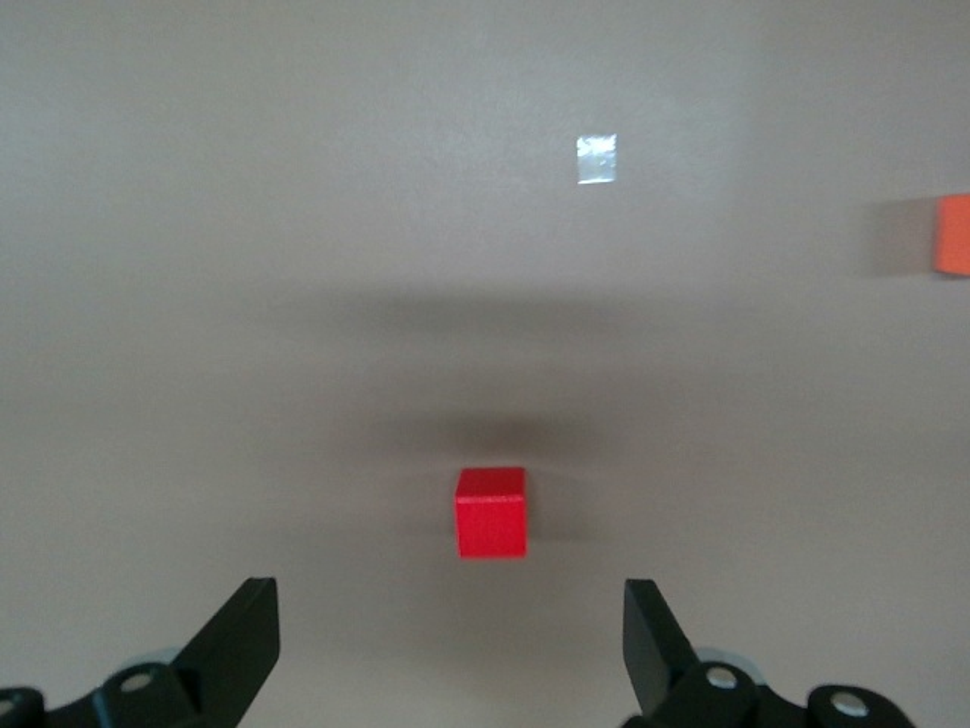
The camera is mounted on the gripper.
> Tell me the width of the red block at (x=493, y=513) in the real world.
Somewhere near 50 millimeters.
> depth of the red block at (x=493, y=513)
The red block at (x=493, y=513) sits about 404 millimeters away.
